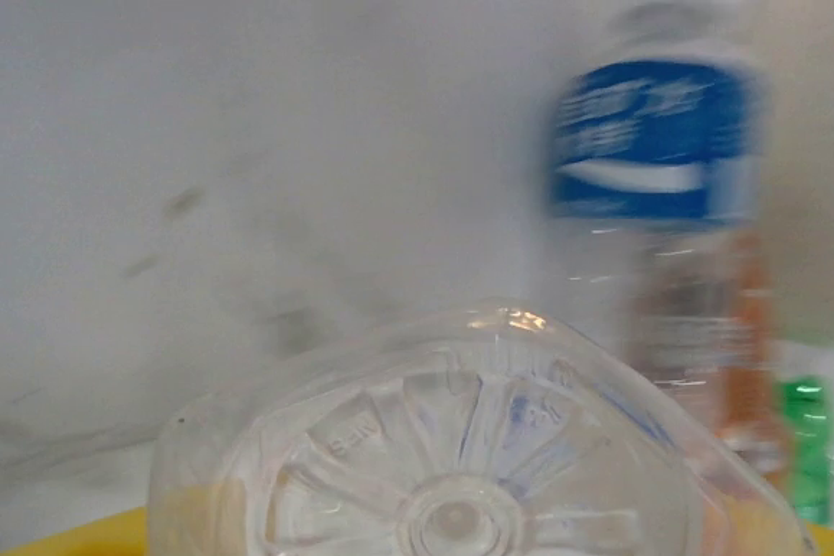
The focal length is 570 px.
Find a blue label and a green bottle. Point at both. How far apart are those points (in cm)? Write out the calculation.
Blue label: pixel (654, 143), depth ≈ 16.6 cm
Green bottle: pixel (804, 396), depth ≈ 33.5 cm
Offset across the image ≈ 17.5 cm
Depth offset = 33.5 − 16.6 = 16.9 cm
Distance = √(offset across the image² + depth offset²) = √(17.5² + 16.9²) = 24.3 cm
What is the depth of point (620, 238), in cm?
24.7
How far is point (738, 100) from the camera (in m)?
0.166
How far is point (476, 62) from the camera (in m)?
0.175
